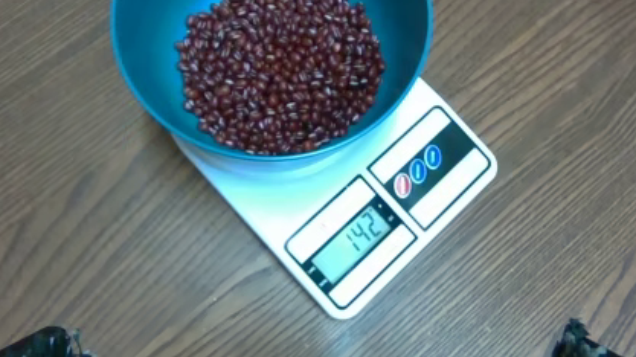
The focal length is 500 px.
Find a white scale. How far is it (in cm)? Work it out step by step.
Pixel: (345, 209)
Opposite edges: (258, 234), (426, 85)
Size in the image = sqrt((426 - 258)^2 + (234 - 85)^2) = 225 px
True size ≈ 14.9 cm
Depth = focal length * true size / size in the image = 500 * 14.9 / 225 = 33.1 cm
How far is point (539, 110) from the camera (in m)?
0.36
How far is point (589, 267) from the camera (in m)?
0.33
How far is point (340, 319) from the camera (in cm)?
31.4
